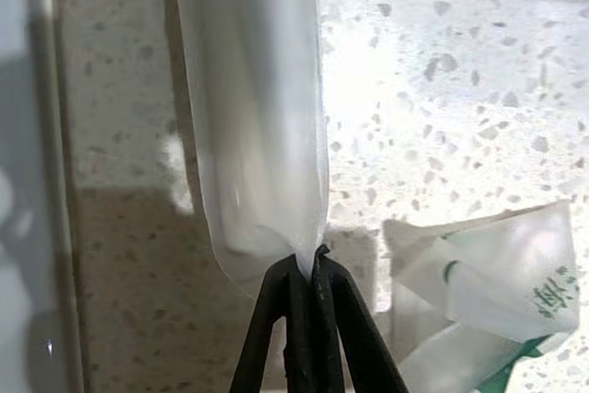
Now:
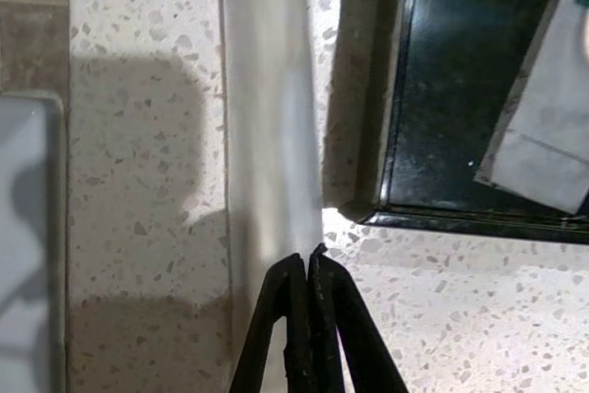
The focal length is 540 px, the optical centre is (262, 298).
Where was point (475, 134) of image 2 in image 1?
out of view
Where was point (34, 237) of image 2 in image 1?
[17, 70]
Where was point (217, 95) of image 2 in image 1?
out of view
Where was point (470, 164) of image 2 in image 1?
out of view
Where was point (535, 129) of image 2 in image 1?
out of view
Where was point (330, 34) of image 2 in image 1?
out of view
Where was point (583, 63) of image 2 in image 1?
out of view
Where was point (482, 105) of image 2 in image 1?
out of view
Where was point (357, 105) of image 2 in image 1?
out of view
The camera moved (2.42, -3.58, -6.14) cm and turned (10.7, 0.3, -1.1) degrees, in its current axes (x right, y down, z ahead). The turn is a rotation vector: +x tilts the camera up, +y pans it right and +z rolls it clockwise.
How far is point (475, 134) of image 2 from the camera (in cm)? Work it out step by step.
Match in image 1: out of view, so can't triangulate
Depth by eye ≈ 19.2 cm
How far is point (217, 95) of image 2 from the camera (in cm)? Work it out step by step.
Match in image 1: out of view, so can't triangulate
Depth by eye ≈ 19.6 cm
